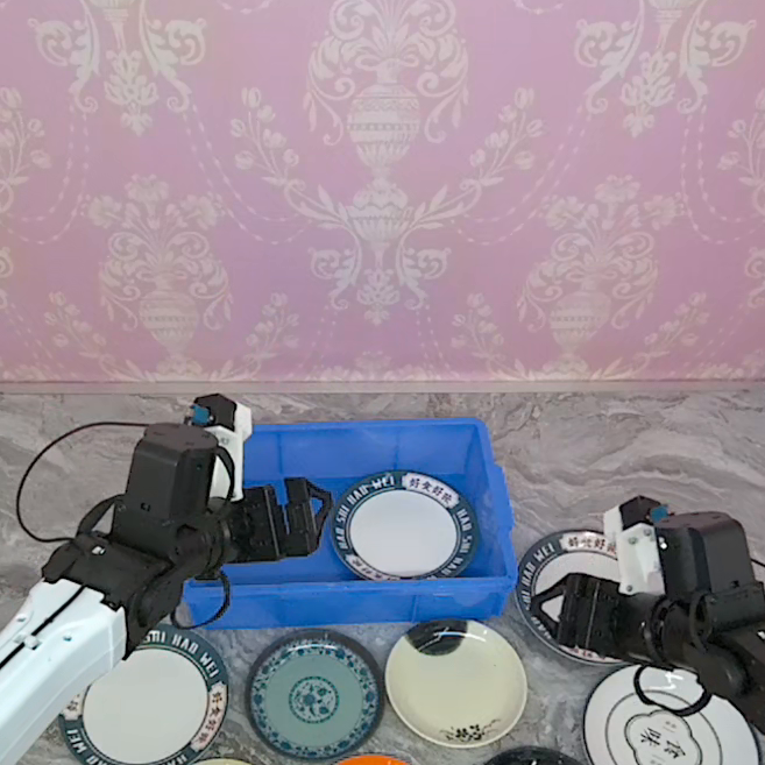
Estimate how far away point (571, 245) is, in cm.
108.5
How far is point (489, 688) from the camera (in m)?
0.94
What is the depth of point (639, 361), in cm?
124.7
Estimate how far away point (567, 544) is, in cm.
105.1
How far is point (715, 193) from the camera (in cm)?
102.9
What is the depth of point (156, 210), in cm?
104.9
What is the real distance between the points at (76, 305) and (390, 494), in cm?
49.7
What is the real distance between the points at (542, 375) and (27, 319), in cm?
73.5
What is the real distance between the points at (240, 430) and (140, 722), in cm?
36.2
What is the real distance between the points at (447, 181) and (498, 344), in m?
0.27
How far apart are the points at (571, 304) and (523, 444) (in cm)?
19.7
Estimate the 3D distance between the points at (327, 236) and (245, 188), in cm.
12.0
